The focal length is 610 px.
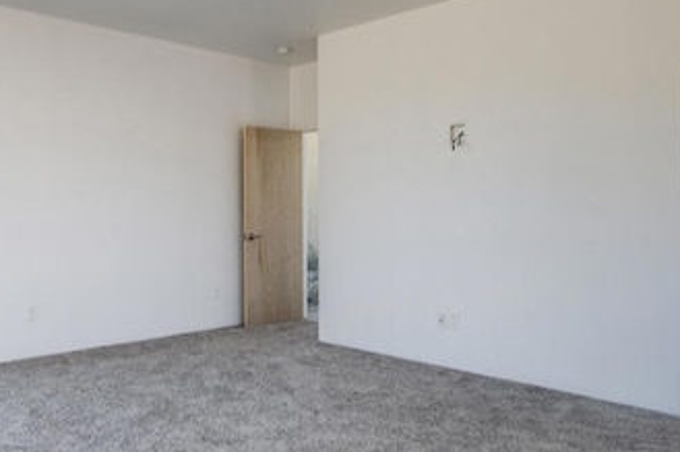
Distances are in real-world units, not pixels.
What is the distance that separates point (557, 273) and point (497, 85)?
1.41 m

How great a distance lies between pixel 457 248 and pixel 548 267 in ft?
2.21

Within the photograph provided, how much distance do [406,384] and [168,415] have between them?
1724 millimetres

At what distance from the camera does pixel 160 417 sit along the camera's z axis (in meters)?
3.51

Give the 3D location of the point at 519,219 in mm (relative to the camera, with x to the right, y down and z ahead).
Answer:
(1241, -47, 4635)

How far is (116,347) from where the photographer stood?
5212 mm

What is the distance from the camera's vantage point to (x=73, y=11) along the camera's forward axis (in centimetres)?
470

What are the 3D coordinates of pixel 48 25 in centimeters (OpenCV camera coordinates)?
(-247, -170, 482)

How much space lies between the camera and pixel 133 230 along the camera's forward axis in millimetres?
5495

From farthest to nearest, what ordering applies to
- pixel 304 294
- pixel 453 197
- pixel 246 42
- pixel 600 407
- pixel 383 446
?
1. pixel 304 294
2. pixel 246 42
3. pixel 453 197
4. pixel 600 407
5. pixel 383 446

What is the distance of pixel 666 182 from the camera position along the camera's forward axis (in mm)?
4079

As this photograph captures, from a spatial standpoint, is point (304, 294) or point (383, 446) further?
point (304, 294)

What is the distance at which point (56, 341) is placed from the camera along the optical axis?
4900 mm

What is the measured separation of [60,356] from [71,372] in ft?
1.84

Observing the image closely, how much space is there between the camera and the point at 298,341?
18.8ft

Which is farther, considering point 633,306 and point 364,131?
point 364,131

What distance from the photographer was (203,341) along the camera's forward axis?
18.3 ft

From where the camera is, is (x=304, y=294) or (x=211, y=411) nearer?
(x=211, y=411)

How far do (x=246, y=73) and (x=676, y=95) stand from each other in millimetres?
3998

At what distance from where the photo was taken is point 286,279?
22.1ft

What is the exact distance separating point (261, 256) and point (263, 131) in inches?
53.1

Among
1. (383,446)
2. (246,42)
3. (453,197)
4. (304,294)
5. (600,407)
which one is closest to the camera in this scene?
(383,446)

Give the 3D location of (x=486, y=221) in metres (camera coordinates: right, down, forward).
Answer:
(1.05, -0.03, 4.78)
